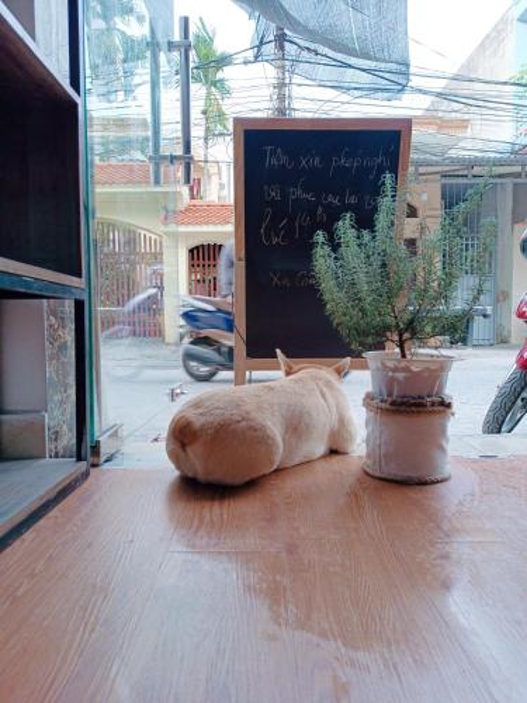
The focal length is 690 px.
Of the two, the spot at (382, 575) and the spot at (302, 144), the one nearest the camera is the spot at (382, 575).
The chalkboard sign at (291, 217) has a depth from the camera of 2.36 m.
distance from the blackboard frame at (239, 218) to the chalkboard sign at (291, 217) is roughly 0.18 m
The z-distance from the camera to the blackboard frame at (239, 218) is 2.36 m.
Between the spot at (332, 123) and the spot at (382, 575), the distance is 1.53 m.
